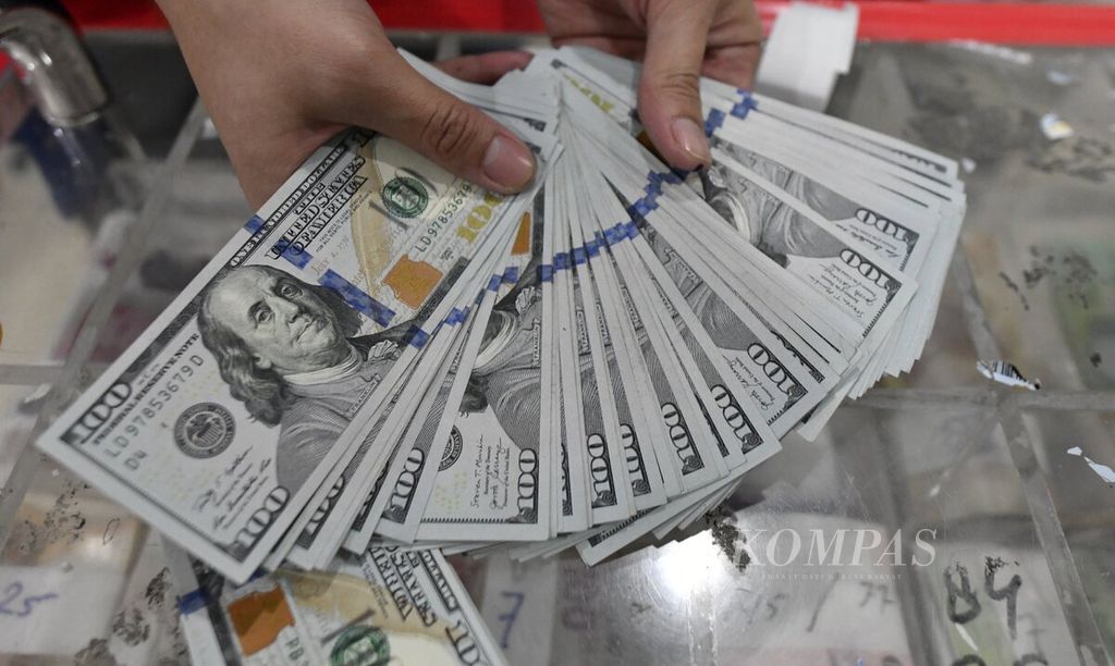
<question>How far should the jaws open to grab the hundred dollar bill at column 279, row 348 (inches)? Use a full sentence.</question>
<answer>The hundred dollar bill at column 279, row 348 has a width of 2.3 inches.</answer>
<question>Before I go further, how long is the hundred dollar bill at column 279, row 348 (inches)? Use a full sentence.</question>
<answer>The true length of the hundred dollar bill at column 279, row 348, not its pixel size, is 5.7 inches.</answer>
